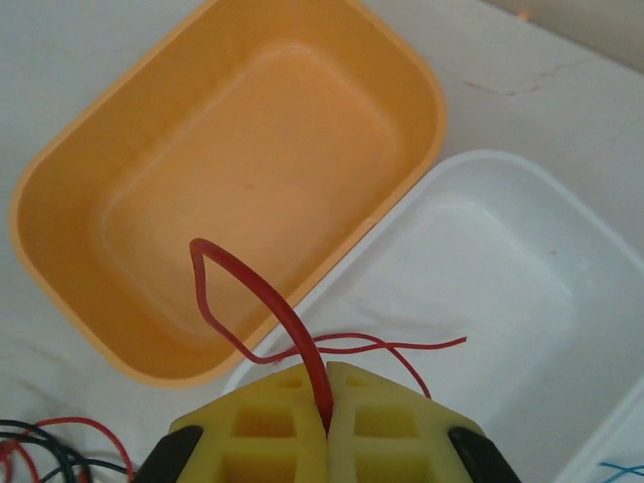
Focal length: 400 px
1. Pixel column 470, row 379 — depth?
Looks like 269 mm.
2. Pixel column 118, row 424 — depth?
Looks like 268 mm.
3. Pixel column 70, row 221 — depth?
Looks like 256 mm.
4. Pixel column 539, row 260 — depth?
Looks like 274 mm.
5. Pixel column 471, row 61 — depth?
Looks like 298 mm.
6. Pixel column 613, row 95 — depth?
Looks like 296 mm.
